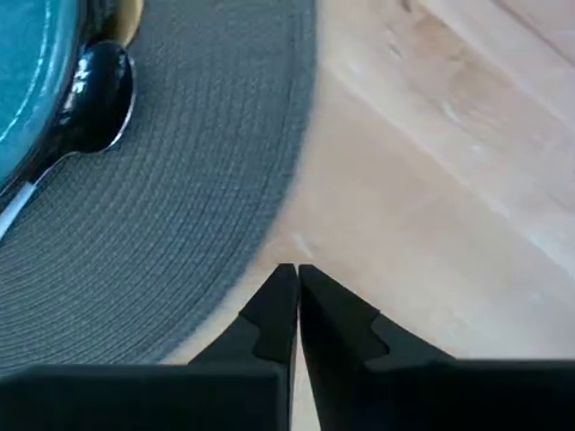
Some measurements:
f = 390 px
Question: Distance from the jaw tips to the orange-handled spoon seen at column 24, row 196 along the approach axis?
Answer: It's 3.3 inches.

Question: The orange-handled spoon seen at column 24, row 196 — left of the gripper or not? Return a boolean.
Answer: True

